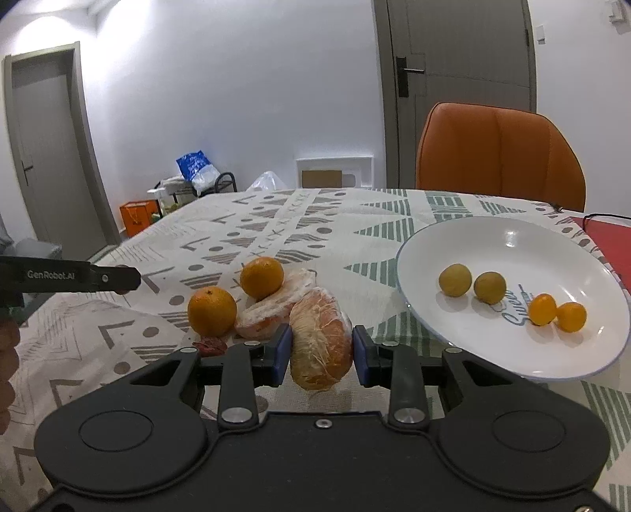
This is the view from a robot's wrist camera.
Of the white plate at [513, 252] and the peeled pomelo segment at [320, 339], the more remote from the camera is the white plate.
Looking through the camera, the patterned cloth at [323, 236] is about 34.4 centimeters away.
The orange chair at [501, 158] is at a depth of 61.8 centimeters.
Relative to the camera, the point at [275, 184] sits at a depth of 164.4 centimeters.
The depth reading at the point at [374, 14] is 115.1 centimeters.
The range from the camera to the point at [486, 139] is 60.4 centimeters.
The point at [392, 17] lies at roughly 113.7 centimeters from the camera.
